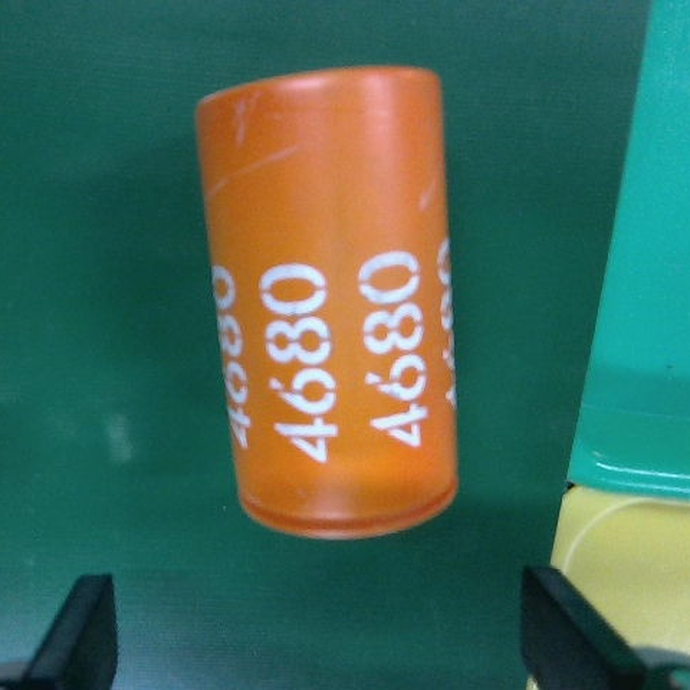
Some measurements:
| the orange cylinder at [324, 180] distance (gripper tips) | 99 millimeters |
